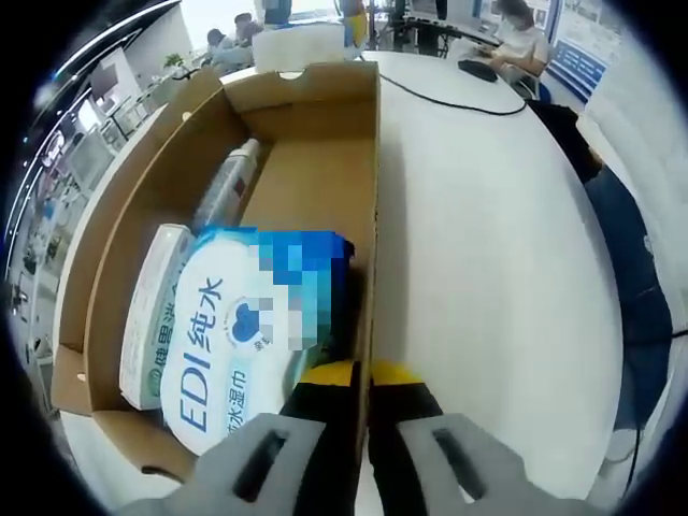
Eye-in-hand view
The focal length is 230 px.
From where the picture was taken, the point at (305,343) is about 8.4 centimeters away.
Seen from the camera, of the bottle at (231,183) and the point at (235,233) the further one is the bottle at (231,183).
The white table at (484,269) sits 15.1 centimeters from the camera.
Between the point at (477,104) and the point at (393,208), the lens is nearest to the point at (393,208).
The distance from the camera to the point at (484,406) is 11.0 centimeters.
